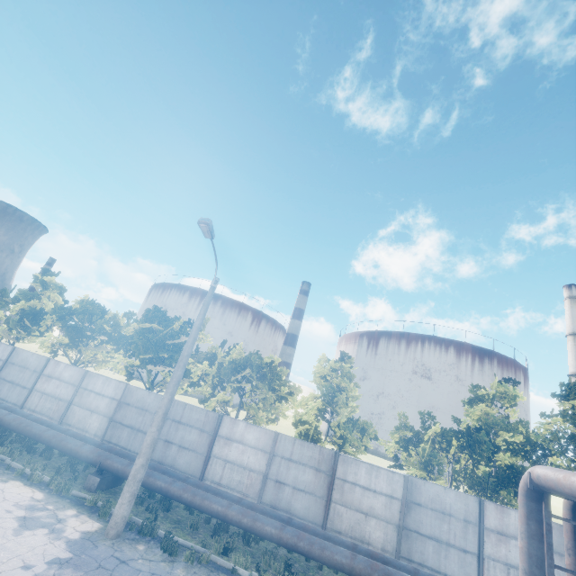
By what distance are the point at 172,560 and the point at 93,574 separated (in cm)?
222

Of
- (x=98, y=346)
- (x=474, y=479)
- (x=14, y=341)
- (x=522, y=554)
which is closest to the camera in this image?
(x=522, y=554)

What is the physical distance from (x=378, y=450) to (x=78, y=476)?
69968mm

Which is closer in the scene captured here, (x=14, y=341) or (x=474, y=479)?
(x=474, y=479)

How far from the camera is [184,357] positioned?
35.3 feet

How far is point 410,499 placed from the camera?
11883 mm

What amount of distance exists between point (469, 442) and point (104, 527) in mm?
15765

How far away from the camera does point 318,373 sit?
1700 centimetres

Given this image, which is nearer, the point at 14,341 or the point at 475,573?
the point at 475,573

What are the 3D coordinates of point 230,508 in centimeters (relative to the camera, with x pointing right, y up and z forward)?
(-203, -784, 1022)

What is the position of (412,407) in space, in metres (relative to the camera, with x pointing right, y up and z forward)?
(29.43, -28.16, 68.00)

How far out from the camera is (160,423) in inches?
391

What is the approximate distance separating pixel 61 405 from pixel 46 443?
14.6 ft

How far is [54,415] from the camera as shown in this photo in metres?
15.8

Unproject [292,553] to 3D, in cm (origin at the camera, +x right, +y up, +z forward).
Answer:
(15, -1013, 1097)

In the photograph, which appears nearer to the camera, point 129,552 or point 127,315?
point 129,552

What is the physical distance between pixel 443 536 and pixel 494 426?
393 inches

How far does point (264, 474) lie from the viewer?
42.9ft

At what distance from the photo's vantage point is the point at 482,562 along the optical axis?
1076cm

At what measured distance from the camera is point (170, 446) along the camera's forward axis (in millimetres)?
14117

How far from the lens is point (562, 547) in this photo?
1062cm

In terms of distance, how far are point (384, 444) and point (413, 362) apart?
6243 cm

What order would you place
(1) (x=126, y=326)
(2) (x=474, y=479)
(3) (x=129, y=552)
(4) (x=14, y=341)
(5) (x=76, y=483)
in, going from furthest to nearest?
(4) (x=14, y=341) > (1) (x=126, y=326) > (2) (x=474, y=479) > (5) (x=76, y=483) > (3) (x=129, y=552)
